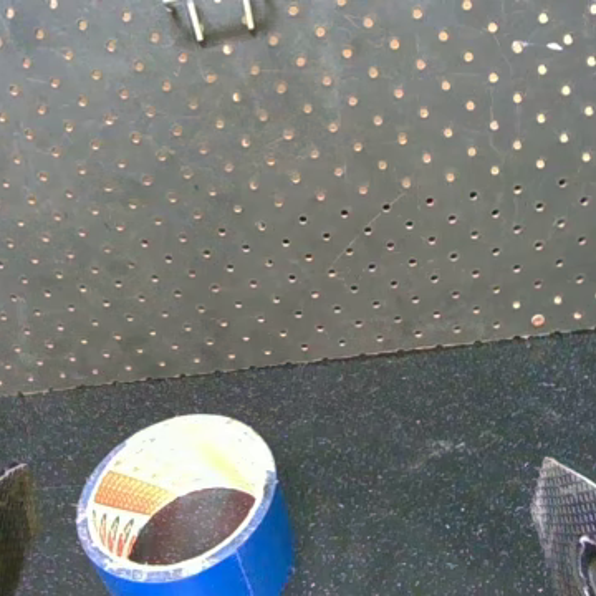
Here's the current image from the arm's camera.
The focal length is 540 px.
Is the gripper to the left or right of the pegboard located at (384, 176) in the image? left
Which side of the image would the pegboard located at (384, 176) move toward on its way to the tape, the left or the right? left
Assess: does a 7 cm forward motion of the gripper take the fingertips past the tape? Yes or no? no
As seen in this image, should the gripper go up or down to move toward the tape? down
To get the tape to the pegboard located at (384, 176), which way does it have to go in the frame: down or up? up
